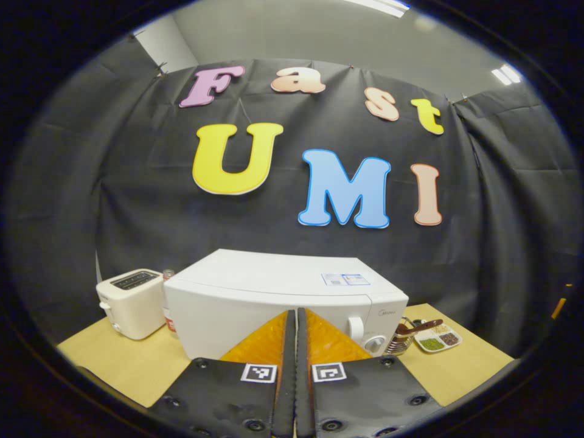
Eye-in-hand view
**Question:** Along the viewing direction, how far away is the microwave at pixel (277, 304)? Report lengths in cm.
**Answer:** approximately 26.3 centimeters

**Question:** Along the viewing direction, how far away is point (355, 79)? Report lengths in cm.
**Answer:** approximately 72.1 centimeters

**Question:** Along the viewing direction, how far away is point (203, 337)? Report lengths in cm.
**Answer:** approximately 27.0 centimeters

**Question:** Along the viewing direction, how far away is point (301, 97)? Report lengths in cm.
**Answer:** approximately 70.6 centimeters

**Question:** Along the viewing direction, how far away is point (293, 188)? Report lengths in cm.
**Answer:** approximately 69.1 centimeters

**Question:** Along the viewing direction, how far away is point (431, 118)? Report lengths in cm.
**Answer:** approximately 76.6 centimeters

